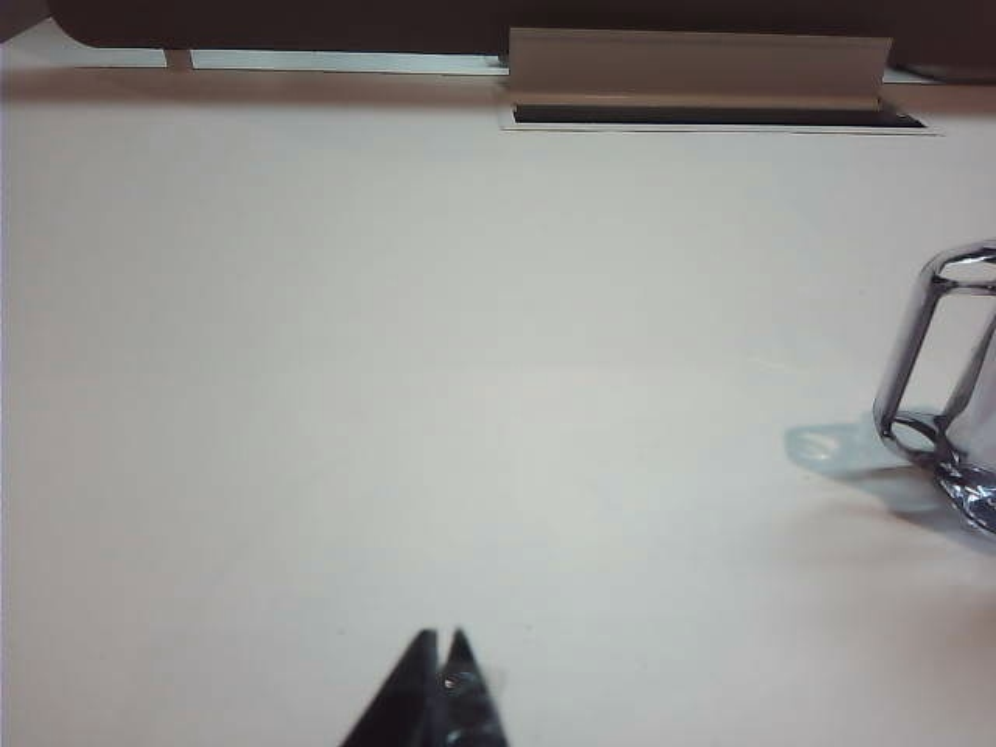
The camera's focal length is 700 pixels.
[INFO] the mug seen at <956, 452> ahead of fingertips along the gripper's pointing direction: 15.9 centimeters
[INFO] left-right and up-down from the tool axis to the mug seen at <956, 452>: right 17.7 centimeters, then down 7.7 centimeters
